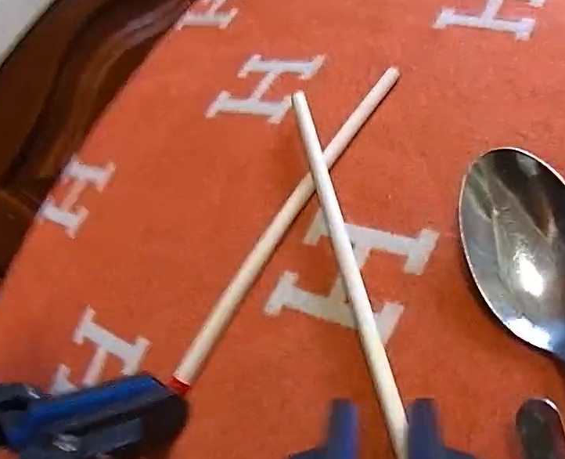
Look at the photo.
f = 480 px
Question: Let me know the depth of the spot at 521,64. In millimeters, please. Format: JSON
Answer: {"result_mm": 173}

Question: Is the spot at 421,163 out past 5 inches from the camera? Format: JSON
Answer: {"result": true}

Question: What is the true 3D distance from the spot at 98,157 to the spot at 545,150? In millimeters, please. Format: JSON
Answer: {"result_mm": 226}

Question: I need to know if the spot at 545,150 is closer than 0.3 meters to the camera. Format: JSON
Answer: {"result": true}

